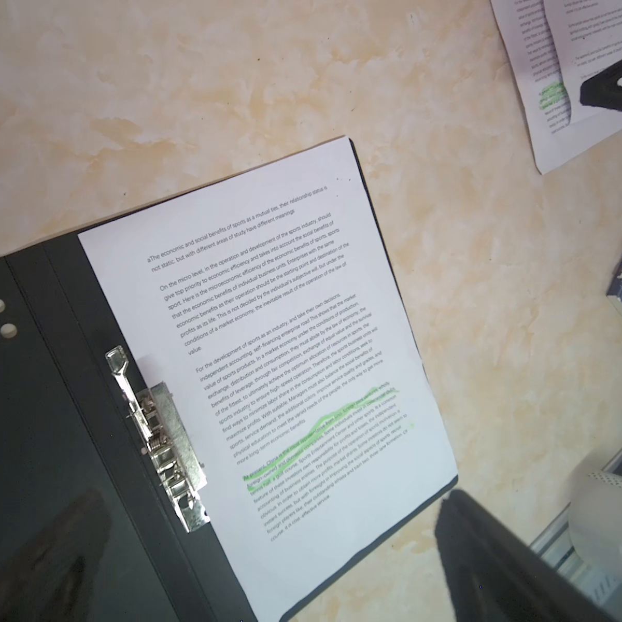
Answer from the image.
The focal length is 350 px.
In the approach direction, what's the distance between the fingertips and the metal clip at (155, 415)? about 0.118 m
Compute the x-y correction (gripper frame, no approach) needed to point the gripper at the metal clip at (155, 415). 0.075 m left, 0.074 m down
